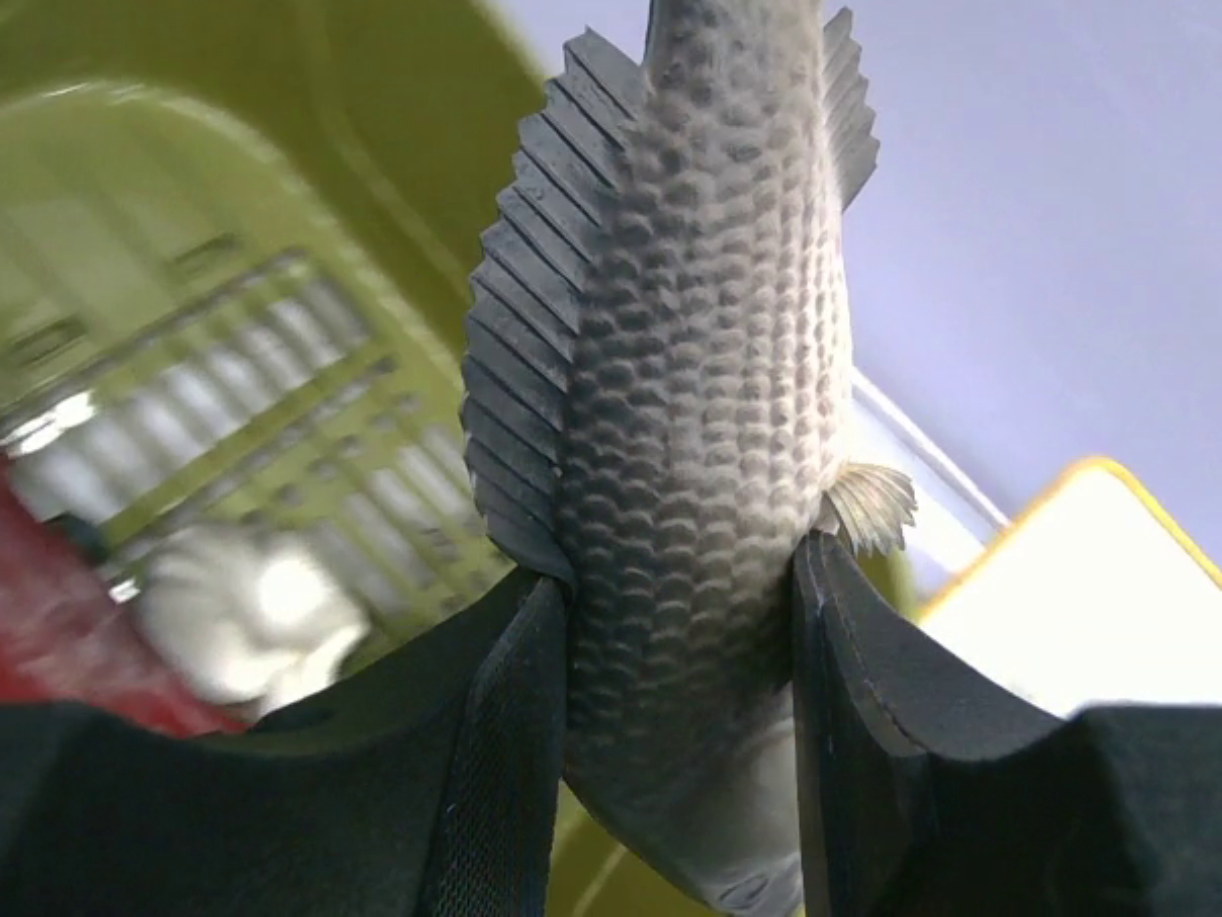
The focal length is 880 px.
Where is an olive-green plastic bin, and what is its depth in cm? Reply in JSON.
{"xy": [193, 128], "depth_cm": 34.5}
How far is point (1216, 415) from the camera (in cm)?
49.3
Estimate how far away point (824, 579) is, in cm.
11.6
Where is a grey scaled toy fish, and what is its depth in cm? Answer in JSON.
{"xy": [658, 328], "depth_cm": 11.0}
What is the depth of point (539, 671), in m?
0.102
